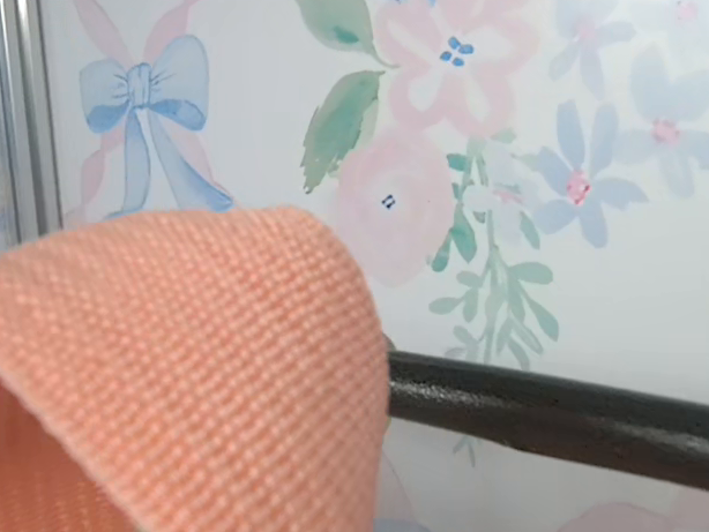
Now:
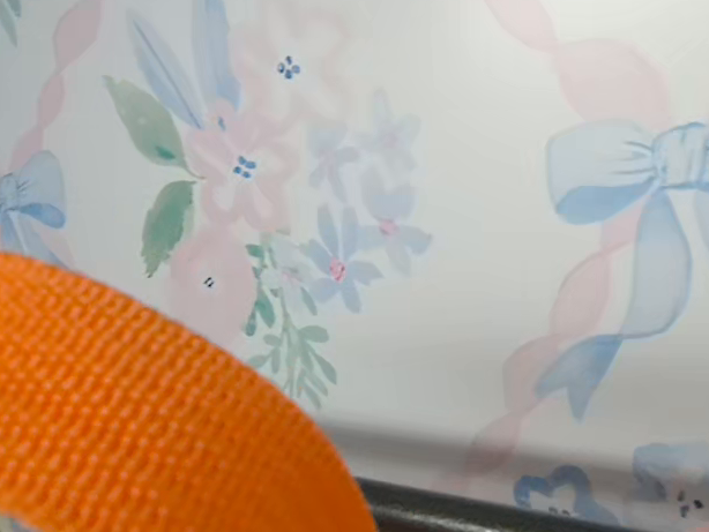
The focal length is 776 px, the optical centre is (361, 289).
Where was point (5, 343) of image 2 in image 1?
moved
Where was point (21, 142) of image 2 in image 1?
[162, 23]
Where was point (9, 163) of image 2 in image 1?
[143, 50]
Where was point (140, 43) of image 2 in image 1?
out of view
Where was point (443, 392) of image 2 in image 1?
out of view
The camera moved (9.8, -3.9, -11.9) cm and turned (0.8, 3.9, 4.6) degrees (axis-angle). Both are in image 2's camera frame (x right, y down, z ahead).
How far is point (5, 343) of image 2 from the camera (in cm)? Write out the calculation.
Match in image 1: it moved, so can't triangulate
Depth by eye ≈ 7.8 cm
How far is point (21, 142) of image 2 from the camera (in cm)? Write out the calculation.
Match in image 1: (162, 23)
Lens distortion: small, but non-square pixels can throw off triangulation
Depth by eye ≈ 66.3 cm
